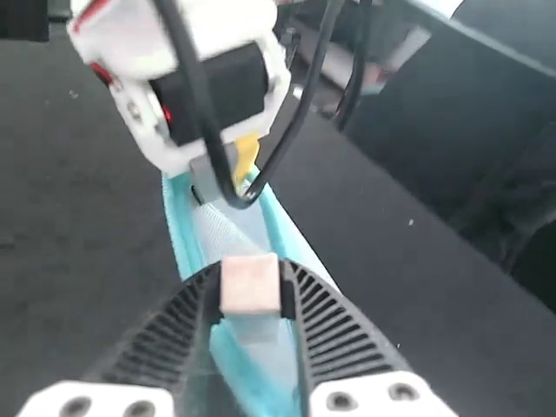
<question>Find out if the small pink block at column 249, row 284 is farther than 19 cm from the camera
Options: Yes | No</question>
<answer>No</answer>
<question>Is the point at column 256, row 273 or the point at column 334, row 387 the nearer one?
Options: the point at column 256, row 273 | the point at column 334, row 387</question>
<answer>the point at column 334, row 387</answer>
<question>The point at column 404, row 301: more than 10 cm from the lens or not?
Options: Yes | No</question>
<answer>Yes</answer>
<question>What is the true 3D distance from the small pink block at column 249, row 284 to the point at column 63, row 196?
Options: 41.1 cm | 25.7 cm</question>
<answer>25.7 cm</answer>
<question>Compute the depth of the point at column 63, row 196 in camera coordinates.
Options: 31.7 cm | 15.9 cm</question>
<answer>31.7 cm</answer>
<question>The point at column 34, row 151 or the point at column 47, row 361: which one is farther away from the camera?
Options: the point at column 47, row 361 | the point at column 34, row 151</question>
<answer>the point at column 34, row 151</answer>
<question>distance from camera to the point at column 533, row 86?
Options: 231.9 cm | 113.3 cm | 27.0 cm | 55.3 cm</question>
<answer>55.3 cm</answer>
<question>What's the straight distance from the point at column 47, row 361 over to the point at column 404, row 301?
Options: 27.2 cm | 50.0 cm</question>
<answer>27.2 cm</answer>
